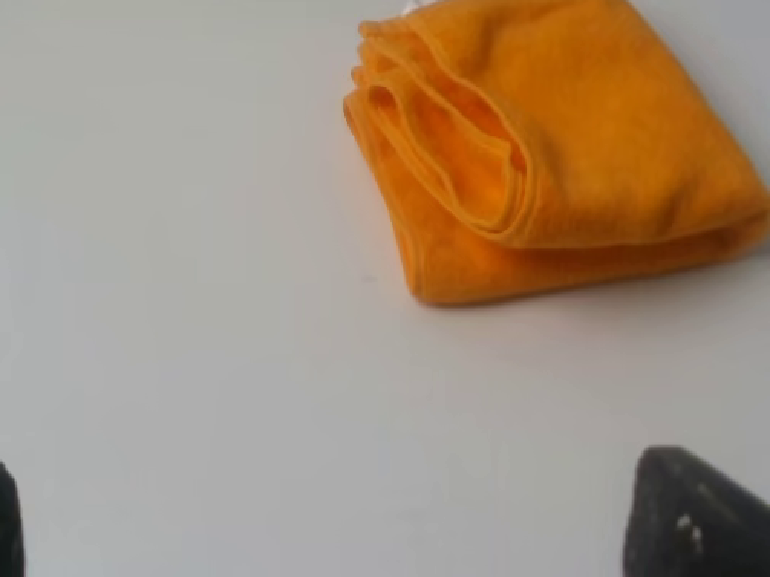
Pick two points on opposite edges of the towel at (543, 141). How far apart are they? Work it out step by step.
Real size ~ 16.6 cm
Edges: (380, 193), (700, 92)
Apparent size = sqrt((700 - 380)**2 + (193 - 92)**2) = 336 px
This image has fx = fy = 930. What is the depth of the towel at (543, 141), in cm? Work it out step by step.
Distance from the camera = focal length * real size / apparent size = 930 * 16.6 / 336 = 45.9 cm
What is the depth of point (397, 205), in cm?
47.5
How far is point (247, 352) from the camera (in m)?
0.448
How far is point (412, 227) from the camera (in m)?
0.459
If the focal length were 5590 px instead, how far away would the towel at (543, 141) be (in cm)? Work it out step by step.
Distance from the camera = focal length * real size / apparent size = 5590 * 16.6 / 336 = 276.2 cm
